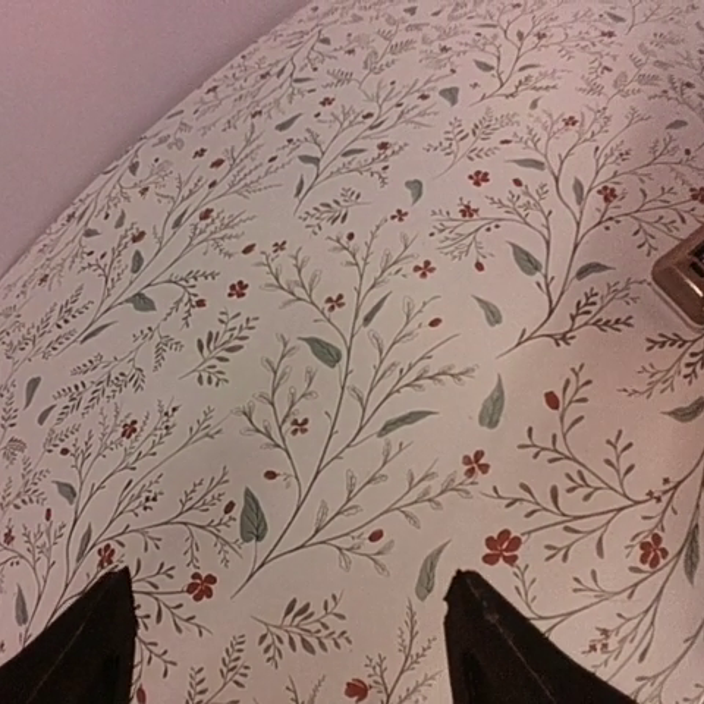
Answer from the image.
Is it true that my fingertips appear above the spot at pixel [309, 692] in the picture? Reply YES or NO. YES.
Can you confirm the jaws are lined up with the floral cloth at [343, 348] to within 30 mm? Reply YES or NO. NO
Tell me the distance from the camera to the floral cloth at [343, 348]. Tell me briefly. Maybe 306 mm.
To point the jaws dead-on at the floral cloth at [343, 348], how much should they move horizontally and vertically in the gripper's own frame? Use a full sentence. It's 33 mm to the right and 46 mm down in the gripper's frame.
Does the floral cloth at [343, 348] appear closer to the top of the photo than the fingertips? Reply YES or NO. YES.
